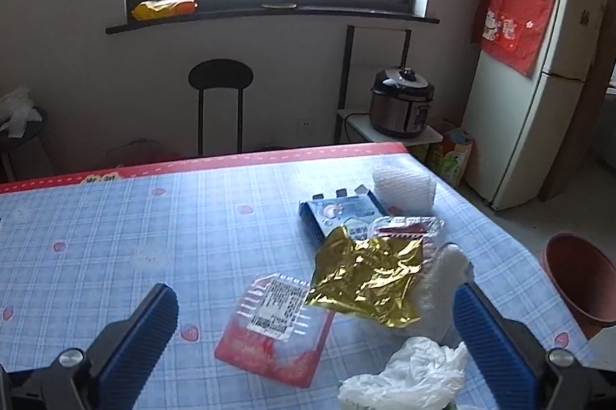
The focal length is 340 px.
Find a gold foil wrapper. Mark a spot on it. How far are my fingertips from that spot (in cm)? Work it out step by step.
Where the fingertips would meet: at (316, 281), depth ≈ 13.1 cm
Gold foil wrapper: at (367, 278), depth ≈ 41.6 cm
Ahead = object depth − fingertip depth = 41.6 − 13.1 = 28.5 cm
Right of the fingertips ≈ 6.3 cm
Down from the fingertips ≈ 7.2 cm
Distance = √(ahead² + right² + down²) = √(28.5² + 6.3² + 7.2²) = 30.1 cm
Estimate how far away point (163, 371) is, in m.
0.347
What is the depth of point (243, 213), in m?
0.589
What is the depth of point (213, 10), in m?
1.179
